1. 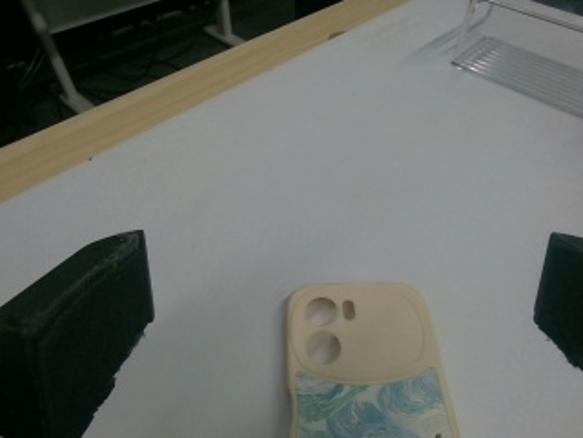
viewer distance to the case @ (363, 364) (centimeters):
21.0
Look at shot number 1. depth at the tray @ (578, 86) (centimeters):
39.8
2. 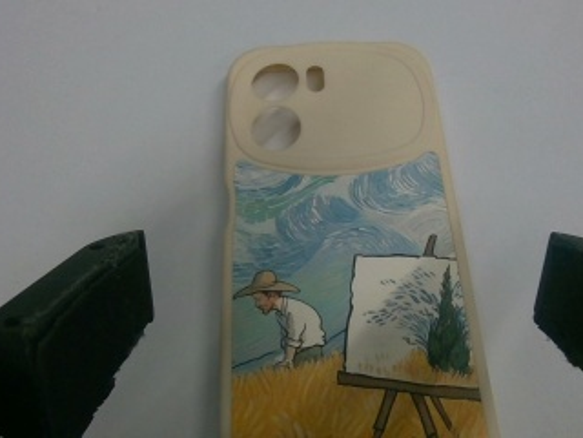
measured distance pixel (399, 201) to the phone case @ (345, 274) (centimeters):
3.3
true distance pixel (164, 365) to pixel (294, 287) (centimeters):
5.2
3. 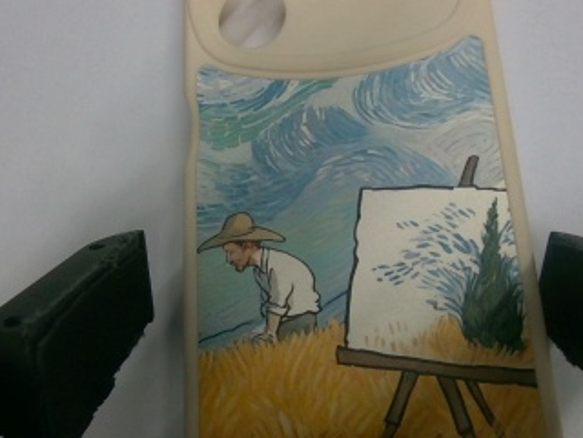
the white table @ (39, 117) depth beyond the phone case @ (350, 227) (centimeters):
3.0
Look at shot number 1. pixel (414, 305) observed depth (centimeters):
23.3
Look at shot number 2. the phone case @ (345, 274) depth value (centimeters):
13.3
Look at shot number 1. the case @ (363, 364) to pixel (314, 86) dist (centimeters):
28.1
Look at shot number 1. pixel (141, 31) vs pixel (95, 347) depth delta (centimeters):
167.8
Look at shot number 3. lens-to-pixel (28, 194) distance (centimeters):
12.2
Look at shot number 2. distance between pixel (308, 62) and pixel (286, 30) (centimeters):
3.0
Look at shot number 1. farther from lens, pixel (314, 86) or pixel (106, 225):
pixel (314, 86)
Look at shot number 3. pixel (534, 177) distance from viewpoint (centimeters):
10.3
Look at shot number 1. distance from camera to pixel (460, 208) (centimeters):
29.3
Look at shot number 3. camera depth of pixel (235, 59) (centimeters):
11.1
